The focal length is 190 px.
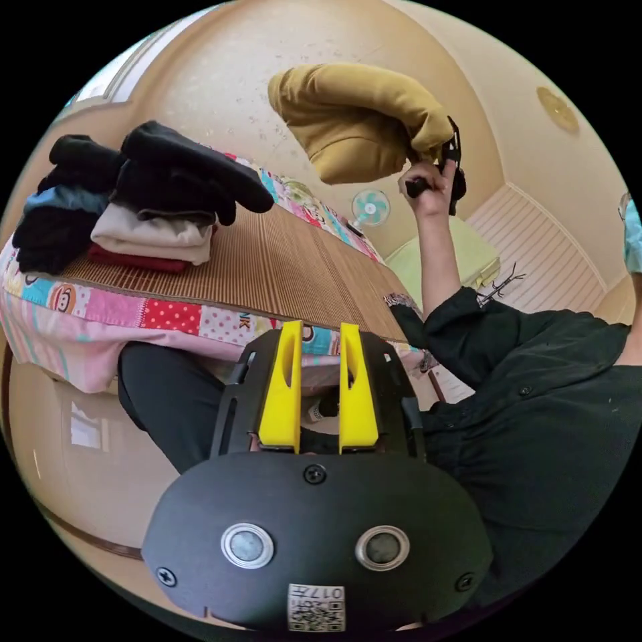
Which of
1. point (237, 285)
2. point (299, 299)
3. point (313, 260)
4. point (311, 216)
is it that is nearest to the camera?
point (237, 285)

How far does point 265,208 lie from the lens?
1.086ft

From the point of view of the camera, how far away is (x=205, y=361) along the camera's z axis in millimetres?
319

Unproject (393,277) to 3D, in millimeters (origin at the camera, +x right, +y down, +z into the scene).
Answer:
(608, -430, 1531)

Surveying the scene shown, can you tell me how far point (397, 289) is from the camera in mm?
1378

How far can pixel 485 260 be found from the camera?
1.76 metres

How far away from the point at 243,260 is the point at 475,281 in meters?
2.69

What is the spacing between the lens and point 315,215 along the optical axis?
49.78 inches

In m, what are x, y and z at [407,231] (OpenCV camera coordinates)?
(1.151, -1.307, 2.233)

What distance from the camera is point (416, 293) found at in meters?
2.27

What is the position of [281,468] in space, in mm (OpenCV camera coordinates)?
(-12, 42, 47)

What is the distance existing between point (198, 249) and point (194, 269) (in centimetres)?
7.0

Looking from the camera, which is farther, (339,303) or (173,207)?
(339,303)

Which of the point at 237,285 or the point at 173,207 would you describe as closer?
the point at 173,207

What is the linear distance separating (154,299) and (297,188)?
1.47m

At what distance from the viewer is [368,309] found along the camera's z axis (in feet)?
2.69

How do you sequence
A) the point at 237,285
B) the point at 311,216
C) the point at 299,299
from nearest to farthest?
1. the point at 237,285
2. the point at 299,299
3. the point at 311,216

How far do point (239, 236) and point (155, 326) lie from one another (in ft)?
1.31

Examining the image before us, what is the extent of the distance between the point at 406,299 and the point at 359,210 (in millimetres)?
1044

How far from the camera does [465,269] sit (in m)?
1.91

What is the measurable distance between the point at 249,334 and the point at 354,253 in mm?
1104

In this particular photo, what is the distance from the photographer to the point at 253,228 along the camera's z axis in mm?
611

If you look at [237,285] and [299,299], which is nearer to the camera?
[237,285]
